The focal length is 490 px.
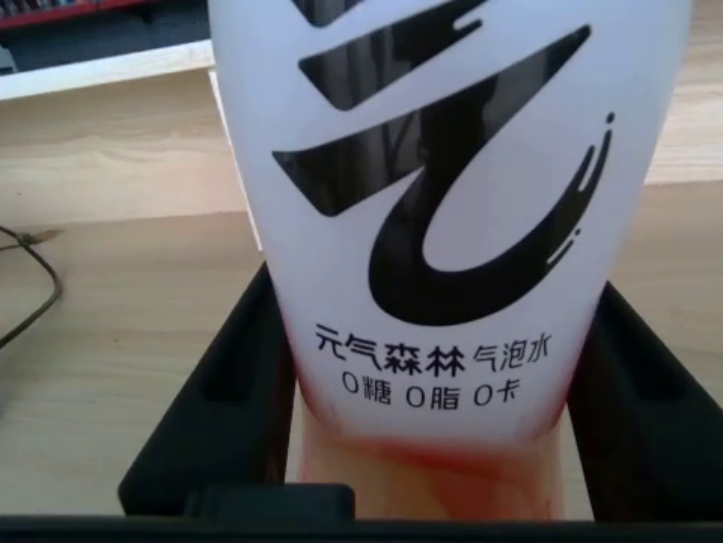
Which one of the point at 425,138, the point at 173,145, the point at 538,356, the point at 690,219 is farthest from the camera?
the point at 173,145

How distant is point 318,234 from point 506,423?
47mm

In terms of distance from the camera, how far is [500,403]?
0.265ft

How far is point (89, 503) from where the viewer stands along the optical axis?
0.747ft

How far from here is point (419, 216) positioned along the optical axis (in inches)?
2.45

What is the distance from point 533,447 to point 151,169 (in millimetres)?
532

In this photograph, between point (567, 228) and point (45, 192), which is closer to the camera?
point (567, 228)

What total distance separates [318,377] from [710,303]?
0.275 metres

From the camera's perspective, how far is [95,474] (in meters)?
0.242

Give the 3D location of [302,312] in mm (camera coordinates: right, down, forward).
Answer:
(-9, 7, 80)

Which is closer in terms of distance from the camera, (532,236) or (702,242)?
(532,236)

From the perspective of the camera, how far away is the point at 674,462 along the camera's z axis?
0.065 m

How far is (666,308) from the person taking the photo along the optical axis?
0.272 meters

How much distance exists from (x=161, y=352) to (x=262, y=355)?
0.864 ft

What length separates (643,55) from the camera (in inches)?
2.10

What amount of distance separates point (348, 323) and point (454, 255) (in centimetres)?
2.0

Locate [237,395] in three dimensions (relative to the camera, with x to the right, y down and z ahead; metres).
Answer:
(-0.020, 0.021, 0.083)

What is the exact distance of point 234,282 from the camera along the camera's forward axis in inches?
15.39

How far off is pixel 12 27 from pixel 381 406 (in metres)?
2.483

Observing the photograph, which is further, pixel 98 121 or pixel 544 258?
pixel 98 121

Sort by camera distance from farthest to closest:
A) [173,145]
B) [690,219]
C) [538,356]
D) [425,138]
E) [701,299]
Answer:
[173,145] > [690,219] > [701,299] > [538,356] > [425,138]

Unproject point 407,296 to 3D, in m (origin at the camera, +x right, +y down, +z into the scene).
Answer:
(0.007, 0.004, 0.069)

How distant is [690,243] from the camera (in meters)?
0.322
